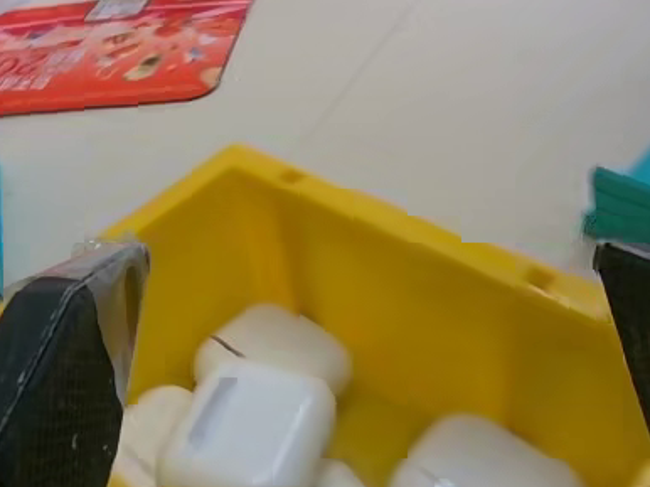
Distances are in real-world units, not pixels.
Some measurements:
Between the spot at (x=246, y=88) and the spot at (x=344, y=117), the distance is 3.4 in.
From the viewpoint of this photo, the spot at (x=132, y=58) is 20.1 in away.
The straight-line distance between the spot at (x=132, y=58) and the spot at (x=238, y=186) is 12.9 in.
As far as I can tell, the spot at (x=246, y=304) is 10.2 in from the camera.
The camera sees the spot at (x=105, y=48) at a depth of 21.1 in.
